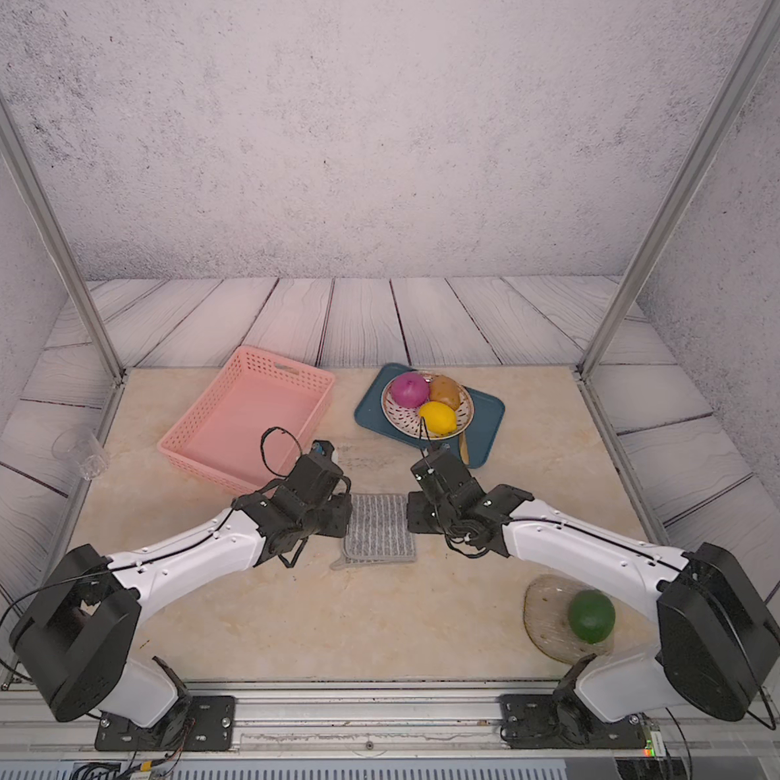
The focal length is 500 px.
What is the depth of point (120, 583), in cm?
45.6
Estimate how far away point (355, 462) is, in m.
1.064
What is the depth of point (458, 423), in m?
1.096
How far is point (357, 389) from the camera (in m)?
1.210
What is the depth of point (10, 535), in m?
0.862
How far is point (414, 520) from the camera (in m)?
0.783
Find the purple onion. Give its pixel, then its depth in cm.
(408, 390), 110.9 cm
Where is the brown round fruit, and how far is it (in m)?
(441, 387), 1.125 m
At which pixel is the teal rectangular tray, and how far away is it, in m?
(370, 412), 1.143 m
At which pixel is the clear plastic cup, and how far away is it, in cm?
(82, 447), 104.8 cm
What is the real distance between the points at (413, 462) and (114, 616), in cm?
73.9
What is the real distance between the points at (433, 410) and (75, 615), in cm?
80.0
